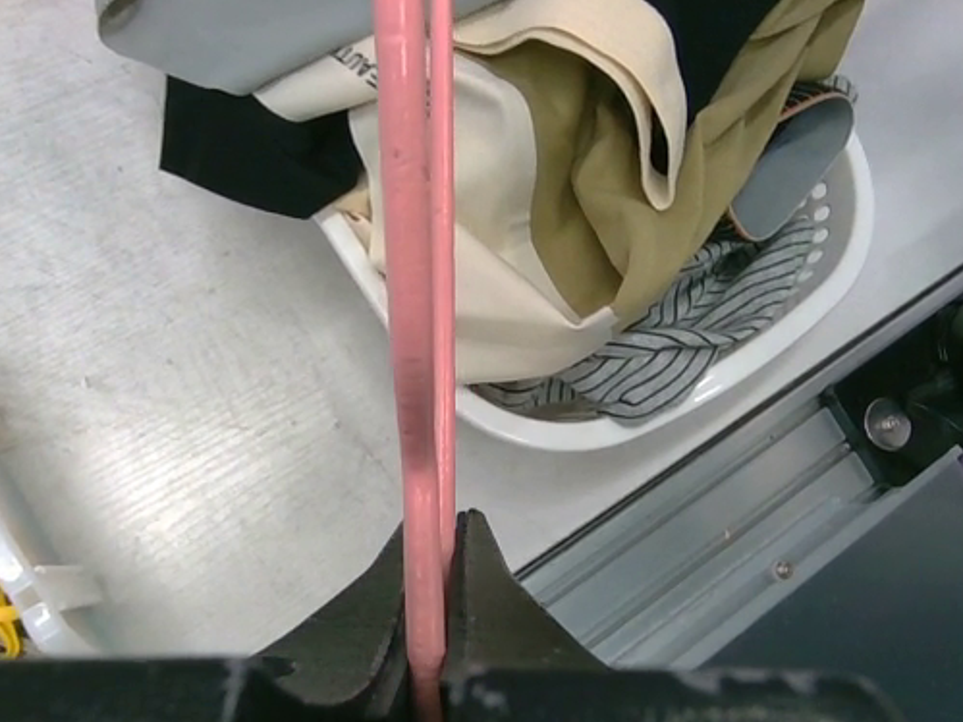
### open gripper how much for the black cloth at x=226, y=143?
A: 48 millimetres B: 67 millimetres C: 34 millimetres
C

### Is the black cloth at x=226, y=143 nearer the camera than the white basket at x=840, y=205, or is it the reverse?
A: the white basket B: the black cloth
B

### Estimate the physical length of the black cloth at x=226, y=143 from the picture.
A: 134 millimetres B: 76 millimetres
B

